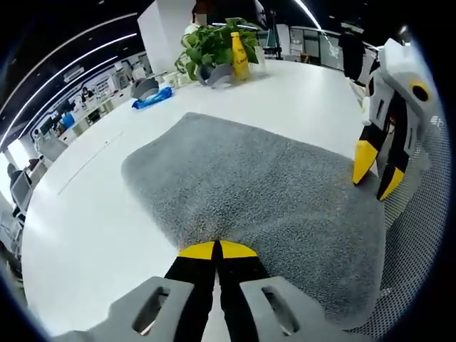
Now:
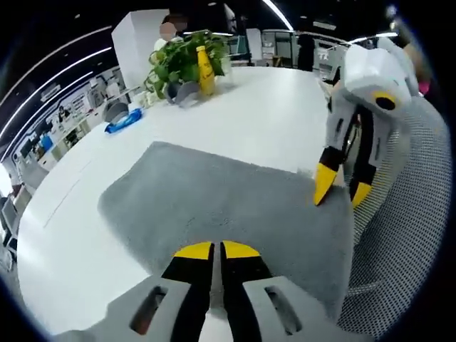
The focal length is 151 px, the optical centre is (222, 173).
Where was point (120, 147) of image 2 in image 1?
[149, 120]
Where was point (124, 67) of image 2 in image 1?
[150, 53]
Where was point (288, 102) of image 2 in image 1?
[320, 94]
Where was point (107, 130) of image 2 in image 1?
[134, 105]
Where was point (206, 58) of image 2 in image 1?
[241, 44]
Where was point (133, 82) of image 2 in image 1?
[160, 67]
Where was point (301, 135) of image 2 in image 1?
[334, 123]
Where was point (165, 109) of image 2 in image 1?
[197, 89]
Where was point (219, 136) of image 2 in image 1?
[256, 114]
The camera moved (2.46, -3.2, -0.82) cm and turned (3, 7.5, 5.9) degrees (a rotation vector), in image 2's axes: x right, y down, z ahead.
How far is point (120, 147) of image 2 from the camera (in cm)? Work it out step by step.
In image 1: (149, 120)
Lens distortion: too large to triangulate
Depth ≈ 35.7 cm
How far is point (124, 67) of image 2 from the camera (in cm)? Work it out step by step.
In image 1: (150, 53)
Lens distortion: too large to triangulate
Depth ≈ 228.9 cm
